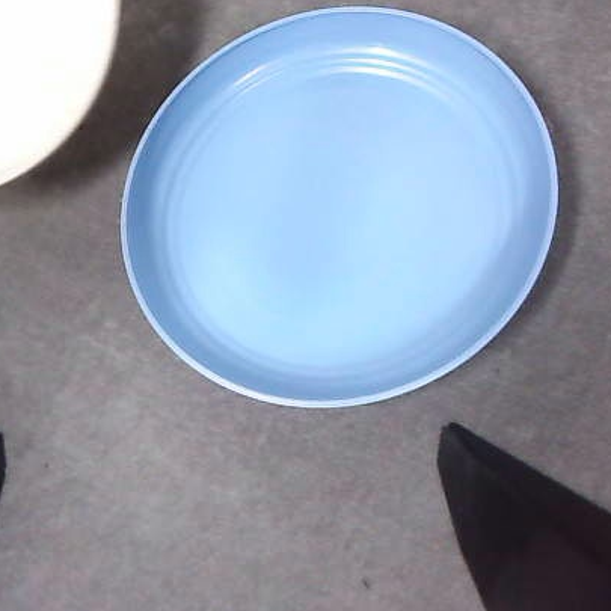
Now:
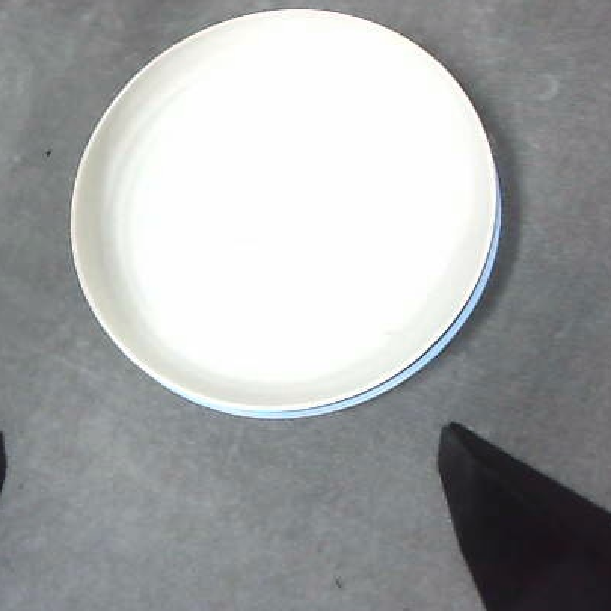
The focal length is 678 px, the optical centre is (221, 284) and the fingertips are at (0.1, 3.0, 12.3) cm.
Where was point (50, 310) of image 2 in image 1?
[79, 288]
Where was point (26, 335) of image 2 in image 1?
[54, 313]
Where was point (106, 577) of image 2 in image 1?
[129, 561]
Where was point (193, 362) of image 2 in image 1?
[224, 348]
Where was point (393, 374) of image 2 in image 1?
[430, 370]
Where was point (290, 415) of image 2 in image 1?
[322, 405]
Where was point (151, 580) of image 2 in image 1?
[174, 567]
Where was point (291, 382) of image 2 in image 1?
[329, 371]
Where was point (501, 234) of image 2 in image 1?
[555, 228]
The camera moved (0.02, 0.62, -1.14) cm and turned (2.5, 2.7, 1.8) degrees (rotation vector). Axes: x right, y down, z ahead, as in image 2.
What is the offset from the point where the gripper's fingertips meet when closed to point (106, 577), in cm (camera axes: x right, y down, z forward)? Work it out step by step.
Same point in image 1: (129, 561)
Lens distortion: small
Without the rotation = (129, 561) rotated by (-2.5, -2.7, -1.8) degrees = (104, 602)
Parallax in y = 602 - 577 = 25 px
Pixels from centre = 602 - 284 = 318 px
Depth = (focal length × move down - pixels from centre × move ahead) / parallax = (678 × 0.62 - 318 × (-1.14)) / 25 = (420.36 - (-362.52)) / 25 = 782.88 / 25 = 31.3 cm
Right of the camera = (x - centre x) × depth / focal length = (106 - 221) × 31.3 / 678 = -5.3 cm
Down from the camera = (y - centre y) × depth / focal length = (577 - 284) × 31.3 / 678 = 13.5 cm
From the fingertips = (right, down, depth) - fingertips = (-5.3, 13.5, 31.3) - (0.1, 3.0, 12.3) = (-5.4, 10.5, 19.0) cm
If I closed now, would that point be between the fingertips? no
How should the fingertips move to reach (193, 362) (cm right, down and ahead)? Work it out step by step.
Same point in image 1: (224, 348)
Lens distortion: small
Without the rotation = (224, 348) rotated by (-2.5, -2.7, -1.8) degrees = (194, 378)
Parallax in y = 378 - 362 = 16 px
Pixels from centre = 378 - 284 = 94 px
Depth = (focal length × move down - pixels from centre × move ahead) / parallax = (678 × 0.62 - 94 × (-1.14)) / 16 = (420.36 - (-107.16)) / 16 = 527.52 / 16 = 33.0 cm
Right of the camera = (x - centre x) × depth / focal length = (193 - 221) × 33.0 / 678 = -1.4 cm
Down from the camera = (y - centre y) × depth / focal length = (362 - 284) × 33.0 / 678 = 3.8 cm
From the fingertips = (right, down, depth) - fingertips = (-1.4, 3.8, 33.0) - (0.1, 3.0, 12.3) = (-1.5, 0.8, 20.7) cm
If I closed now, would that point be between the fingertips? no
